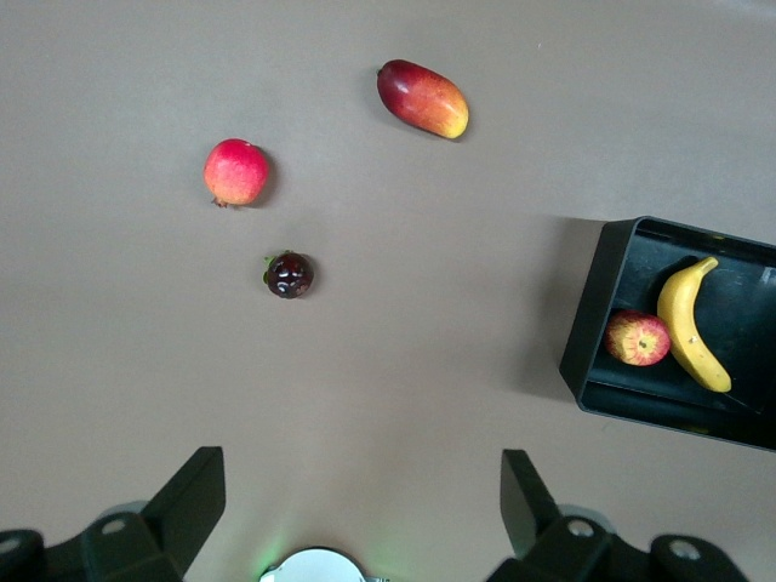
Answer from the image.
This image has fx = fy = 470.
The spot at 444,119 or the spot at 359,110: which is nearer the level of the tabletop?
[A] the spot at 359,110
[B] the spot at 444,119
[A] the spot at 359,110
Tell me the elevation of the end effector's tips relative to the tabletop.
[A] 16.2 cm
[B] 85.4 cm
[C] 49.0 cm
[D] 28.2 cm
[C] 49.0 cm
